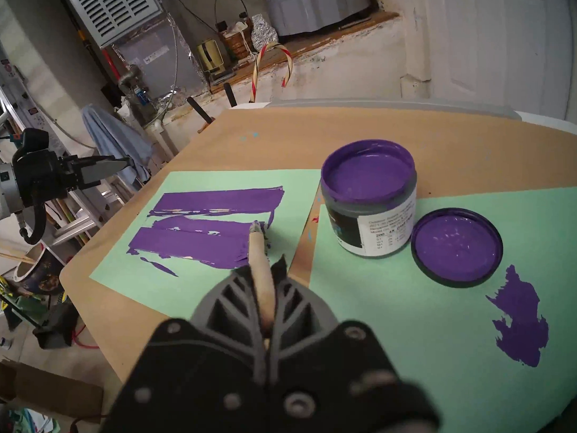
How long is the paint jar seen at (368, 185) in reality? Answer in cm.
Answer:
9.8 cm.
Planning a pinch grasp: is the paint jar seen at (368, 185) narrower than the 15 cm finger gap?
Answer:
Yep.
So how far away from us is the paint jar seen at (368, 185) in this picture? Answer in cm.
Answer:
19.6 cm.
